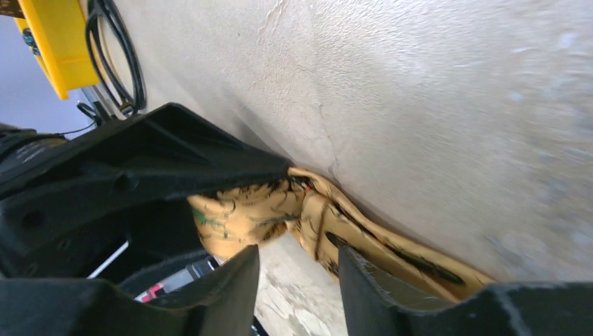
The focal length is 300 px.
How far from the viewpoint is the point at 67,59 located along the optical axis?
0.425 metres

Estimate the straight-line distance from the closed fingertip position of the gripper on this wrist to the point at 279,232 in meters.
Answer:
0.027

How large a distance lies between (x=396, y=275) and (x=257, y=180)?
0.080 m

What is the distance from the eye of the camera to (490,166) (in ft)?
0.312

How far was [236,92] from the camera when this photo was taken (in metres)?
0.192

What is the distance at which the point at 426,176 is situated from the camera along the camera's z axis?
114 mm

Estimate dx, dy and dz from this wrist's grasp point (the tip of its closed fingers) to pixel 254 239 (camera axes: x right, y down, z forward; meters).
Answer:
(-0.022, -0.001, 0.012)

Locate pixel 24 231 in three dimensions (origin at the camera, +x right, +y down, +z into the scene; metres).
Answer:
(-0.103, 0.022, 0.112)

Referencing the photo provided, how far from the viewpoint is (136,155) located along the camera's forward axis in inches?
6.26

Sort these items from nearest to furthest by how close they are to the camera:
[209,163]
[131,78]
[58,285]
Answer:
1. [58,285]
2. [209,163]
3. [131,78]

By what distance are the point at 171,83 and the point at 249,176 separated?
167 millimetres

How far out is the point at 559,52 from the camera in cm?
7.3

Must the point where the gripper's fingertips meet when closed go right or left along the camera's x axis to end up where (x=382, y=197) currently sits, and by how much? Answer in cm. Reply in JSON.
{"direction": "right", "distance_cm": 3.8}

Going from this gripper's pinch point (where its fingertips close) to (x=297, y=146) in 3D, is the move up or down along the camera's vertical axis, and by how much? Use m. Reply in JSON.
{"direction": "up", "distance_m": 0.050}

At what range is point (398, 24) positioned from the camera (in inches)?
3.94

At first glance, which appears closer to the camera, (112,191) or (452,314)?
(452,314)

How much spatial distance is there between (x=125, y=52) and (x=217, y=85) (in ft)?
0.575

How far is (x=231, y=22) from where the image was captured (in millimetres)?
169

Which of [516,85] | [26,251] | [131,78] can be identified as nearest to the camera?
[516,85]

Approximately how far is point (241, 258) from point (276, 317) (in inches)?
8.21

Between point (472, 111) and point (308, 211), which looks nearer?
point (472, 111)

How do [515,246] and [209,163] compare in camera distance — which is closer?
[515,246]

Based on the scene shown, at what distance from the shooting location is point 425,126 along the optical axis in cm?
10.7

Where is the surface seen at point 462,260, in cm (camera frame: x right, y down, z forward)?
(6.1, 3.4, 11.5)

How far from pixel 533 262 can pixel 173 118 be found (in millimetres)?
178

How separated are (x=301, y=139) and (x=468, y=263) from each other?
0.095 meters

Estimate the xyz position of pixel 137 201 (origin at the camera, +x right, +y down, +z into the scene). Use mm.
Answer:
(-76, 14, 139)
